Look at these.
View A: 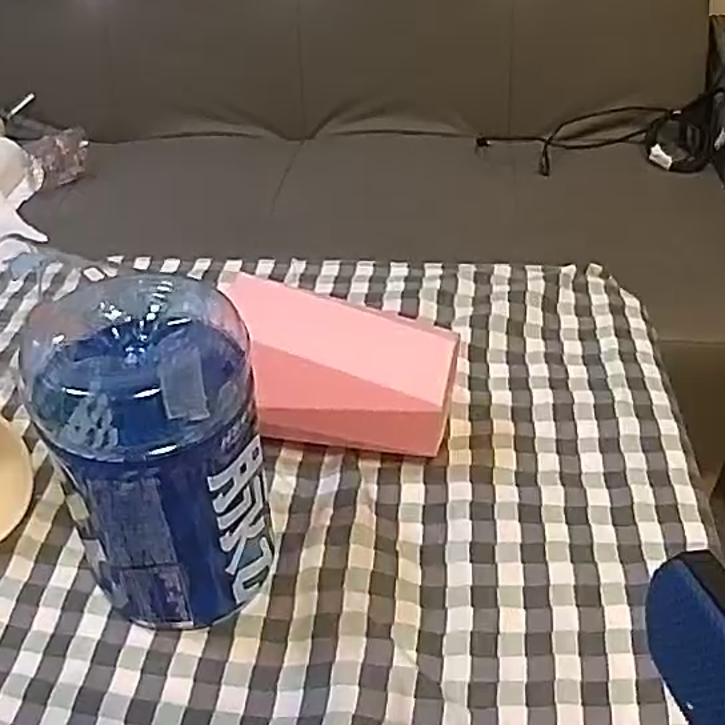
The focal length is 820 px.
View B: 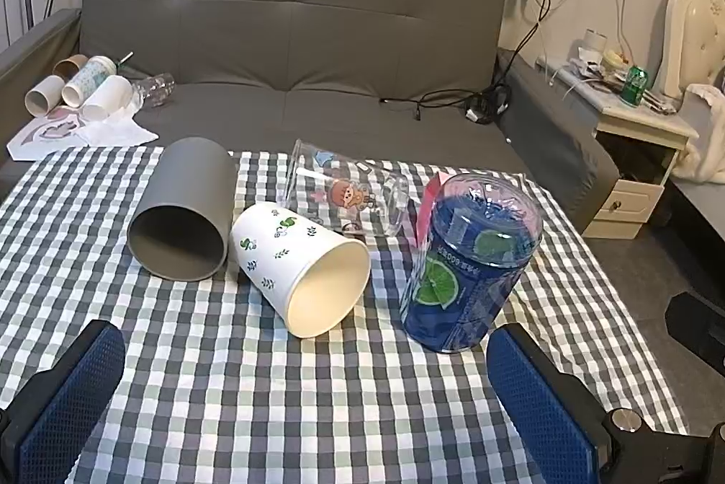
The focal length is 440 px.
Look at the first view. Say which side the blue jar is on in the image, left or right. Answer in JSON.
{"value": "left"}
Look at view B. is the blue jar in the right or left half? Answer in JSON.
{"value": "right"}
